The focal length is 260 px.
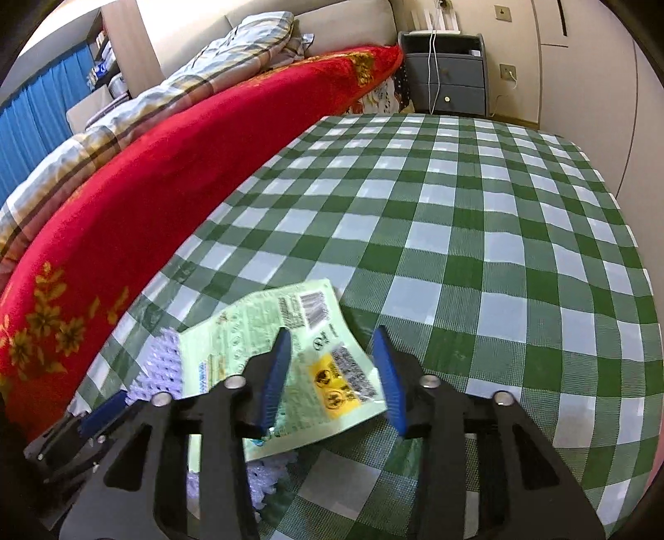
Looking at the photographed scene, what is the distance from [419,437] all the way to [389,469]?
2.05 inches

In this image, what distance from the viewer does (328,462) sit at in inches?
3.96

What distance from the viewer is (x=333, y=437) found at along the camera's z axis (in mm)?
109

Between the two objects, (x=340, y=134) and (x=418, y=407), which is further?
(x=340, y=134)

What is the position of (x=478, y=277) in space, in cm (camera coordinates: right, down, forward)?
(9.6, 0.3, 14.6)

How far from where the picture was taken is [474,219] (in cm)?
18.0

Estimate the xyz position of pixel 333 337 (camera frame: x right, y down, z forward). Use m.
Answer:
(0.001, 0.033, 0.129)

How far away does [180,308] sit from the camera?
19.6 cm

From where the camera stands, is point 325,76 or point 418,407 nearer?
point 418,407

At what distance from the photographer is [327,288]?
0.16 m

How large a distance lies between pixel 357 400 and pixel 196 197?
280mm

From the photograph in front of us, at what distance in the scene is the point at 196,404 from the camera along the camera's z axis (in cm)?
7.0

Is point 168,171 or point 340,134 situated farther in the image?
point 340,134

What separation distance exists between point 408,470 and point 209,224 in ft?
0.96

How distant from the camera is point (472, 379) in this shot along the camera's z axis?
10.9cm

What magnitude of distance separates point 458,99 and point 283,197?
95.0 centimetres

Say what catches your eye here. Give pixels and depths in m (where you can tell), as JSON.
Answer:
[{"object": "grey nightstand", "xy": [446, 83], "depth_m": 0.712}, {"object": "wrapper", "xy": [290, 332]}, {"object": "net", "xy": [159, 365]}]

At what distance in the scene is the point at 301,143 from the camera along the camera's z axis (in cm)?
36.6
